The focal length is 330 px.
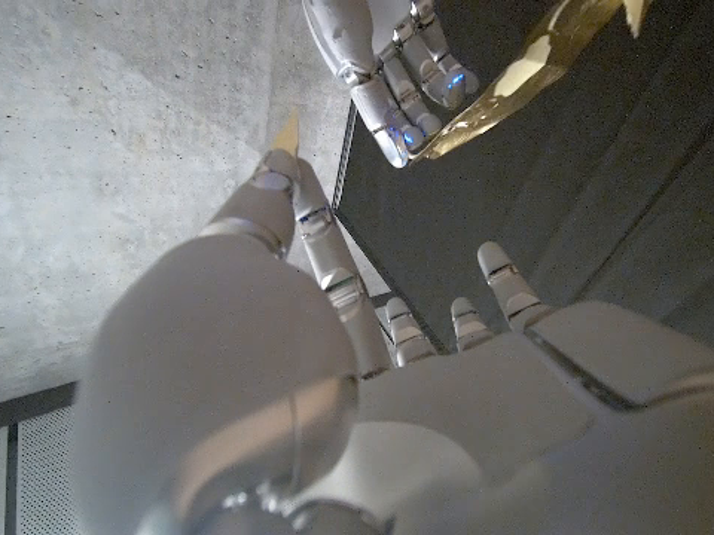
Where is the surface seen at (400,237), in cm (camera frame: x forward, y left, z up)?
(84.7, -11.6, 7.1)

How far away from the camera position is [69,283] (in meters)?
0.973

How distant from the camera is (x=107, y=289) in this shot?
41.29 inches

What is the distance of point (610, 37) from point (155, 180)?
1023 mm

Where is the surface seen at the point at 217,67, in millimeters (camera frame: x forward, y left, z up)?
(869, 346, 462)

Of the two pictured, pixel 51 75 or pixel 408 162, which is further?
pixel 51 75

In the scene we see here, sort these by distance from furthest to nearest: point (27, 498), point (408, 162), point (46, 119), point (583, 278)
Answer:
point (27, 498) → point (46, 119) → point (583, 278) → point (408, 162)

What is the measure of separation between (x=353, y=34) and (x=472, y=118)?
0.093 m

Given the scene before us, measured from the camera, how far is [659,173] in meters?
0.402

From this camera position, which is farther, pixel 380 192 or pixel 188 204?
pixel 188 204

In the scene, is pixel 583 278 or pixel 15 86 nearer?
pixel 583 278

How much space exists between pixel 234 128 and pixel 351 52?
0.858 m

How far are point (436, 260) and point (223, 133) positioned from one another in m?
0.686

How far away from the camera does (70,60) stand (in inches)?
28.29

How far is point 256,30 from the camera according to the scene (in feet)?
2.852

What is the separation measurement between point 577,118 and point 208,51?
824 mm

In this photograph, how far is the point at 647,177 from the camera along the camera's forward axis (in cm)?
41.2

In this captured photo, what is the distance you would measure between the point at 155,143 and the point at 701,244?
1.095m

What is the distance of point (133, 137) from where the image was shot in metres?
0.857

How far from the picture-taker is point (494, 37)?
0.564 meters

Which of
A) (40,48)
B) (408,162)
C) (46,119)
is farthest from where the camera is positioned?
(46,119)

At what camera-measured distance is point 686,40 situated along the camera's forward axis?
0.374 meters

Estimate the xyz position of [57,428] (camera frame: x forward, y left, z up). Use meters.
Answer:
(1.056, 0.908, -0.453)
